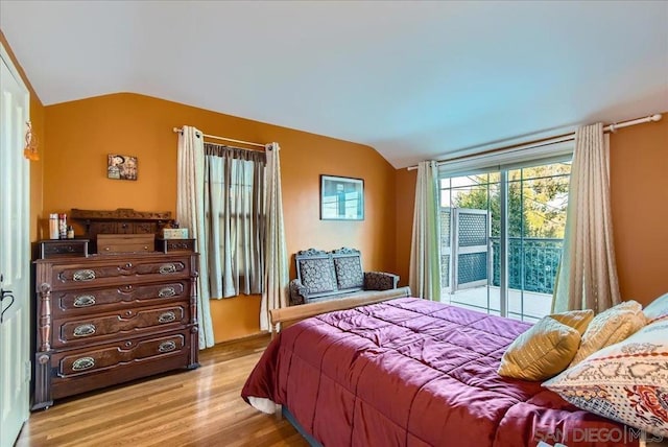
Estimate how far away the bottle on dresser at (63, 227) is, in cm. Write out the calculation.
Edge pixels: (62, 213), (63, 239)
Actual size ≈ 20.9 cm
Size in the image = √((63 - 62)² + (239 - 213)²) = 26 px
Focal length ≈ 320 px
Depth = focal length × actual size / size in the image = 320 × 20.9 / 26 = 257.2 cm
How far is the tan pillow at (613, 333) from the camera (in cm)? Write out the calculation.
Edge pixels: (574, 358), (647, 320)
Actual size ≈ 34.0 cm
Size in the image = √((647 - 574)² + (358 - 320)²) = 82 px
Depth = focal length × actual size / size in the image = 320 × 34.0 / 82 = 132.7 cm
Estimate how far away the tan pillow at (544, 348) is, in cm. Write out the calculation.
Edge pixels: (502, 377), (558, 321)
Actual size ≈ 33.1 cm
Size in the image = √((558 - 502)² + (377 - 321)²) = 79 px
Depth = focal length × actual size / size in the image = 320 × 33.1 / 79 = 134.1 cm
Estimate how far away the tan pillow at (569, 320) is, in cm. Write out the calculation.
Edge pixels: (548, 316), (594, 316)
Actual size ≈ 22.0 cm
Size in the image = 594 - 548 = 46 px
Depth = focal length × actual size / size in the image = 320 × 22.0 / 46 = 153.0 cm
